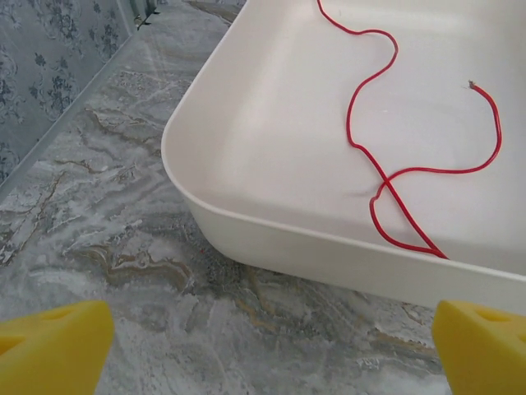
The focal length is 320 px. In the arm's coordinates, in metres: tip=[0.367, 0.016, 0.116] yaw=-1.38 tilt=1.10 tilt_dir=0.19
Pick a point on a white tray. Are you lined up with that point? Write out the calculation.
White tray: at (273, 181)
Going straight down, the gripper lands at: (270, 376)
Gap right in the image ≈ 0.002 m
Gap up in the image ≈ 0.129 m
Image right, in the arm's axes = (cos(yaw), sin(yaw)) = (cos(-1.38), sin(-1.38)) = (0.190, -0.982)
Image up, in the arm's axes = (-sin(yaw), cos(yaw)) = (0.982, 0.190)
Move = gap right × image right + gap up × image up = 0.002 × (0.190, -0.982) + 0.129 × (0.982, 0.190) = (0.127, 0.023) m
Target = tip + move = (0.367, 0.016) + (0.127, 0.023) = (0.494, 0.039) m
Length of the move = √(0.127² + 0.023²) = 0.129 m
Lined up (within 0.02 m)? 0.129 ≥ 0.02, so no
